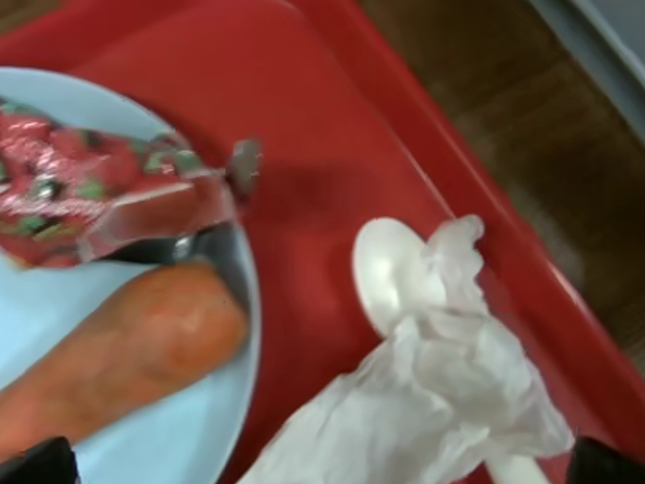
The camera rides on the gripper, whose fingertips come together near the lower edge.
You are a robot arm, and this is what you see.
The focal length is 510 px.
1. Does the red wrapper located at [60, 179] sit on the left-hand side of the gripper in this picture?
Yes.
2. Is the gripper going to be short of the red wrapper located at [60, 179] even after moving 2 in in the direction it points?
Yes.
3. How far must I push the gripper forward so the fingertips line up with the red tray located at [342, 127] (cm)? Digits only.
13.7
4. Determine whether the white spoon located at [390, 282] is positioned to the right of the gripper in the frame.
Yes.
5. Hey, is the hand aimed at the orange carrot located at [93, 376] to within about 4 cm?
No.
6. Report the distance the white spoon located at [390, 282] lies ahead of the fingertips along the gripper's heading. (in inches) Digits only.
3.6
